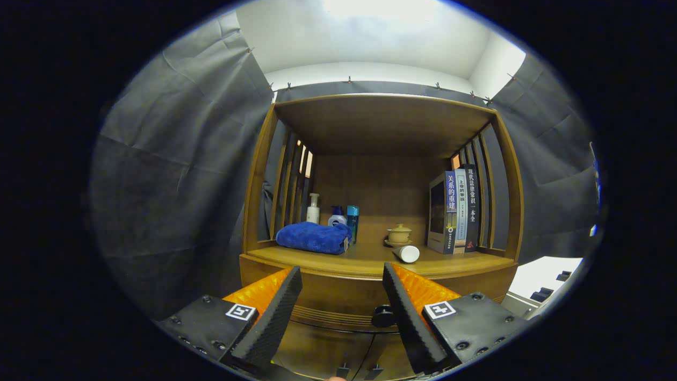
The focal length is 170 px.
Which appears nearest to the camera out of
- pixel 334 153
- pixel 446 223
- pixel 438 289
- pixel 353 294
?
pixel 438 289

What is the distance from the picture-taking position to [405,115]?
1.308ft

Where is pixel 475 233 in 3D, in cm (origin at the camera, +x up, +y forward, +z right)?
(-13.1, 34.2, 36.7)

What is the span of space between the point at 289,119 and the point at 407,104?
332 millimetres

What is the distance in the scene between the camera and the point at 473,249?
33.4cm

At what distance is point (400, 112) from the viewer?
38.9cm

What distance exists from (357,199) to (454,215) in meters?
0.380

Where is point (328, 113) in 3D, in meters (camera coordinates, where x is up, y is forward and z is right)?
(0.241, 0.431, -0.029)

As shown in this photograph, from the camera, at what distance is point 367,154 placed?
68.9cm

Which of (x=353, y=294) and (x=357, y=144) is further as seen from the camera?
(x=357, y=144)

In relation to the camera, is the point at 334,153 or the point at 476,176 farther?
the point at 334,153

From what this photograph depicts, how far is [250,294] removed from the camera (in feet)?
0.279

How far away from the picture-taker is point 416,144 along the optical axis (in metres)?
0.551

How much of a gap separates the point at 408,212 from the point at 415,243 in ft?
0.456

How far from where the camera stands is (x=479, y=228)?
13.42 inches

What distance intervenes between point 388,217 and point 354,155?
12.72 inches

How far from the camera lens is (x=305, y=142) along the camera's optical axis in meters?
0.623

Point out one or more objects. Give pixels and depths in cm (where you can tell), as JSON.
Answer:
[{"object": "folded blue towel", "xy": [315, 237], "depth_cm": 40.3}, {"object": "dark round knob", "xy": [382, 316]}, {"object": "saucer", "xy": [398, 244]}]
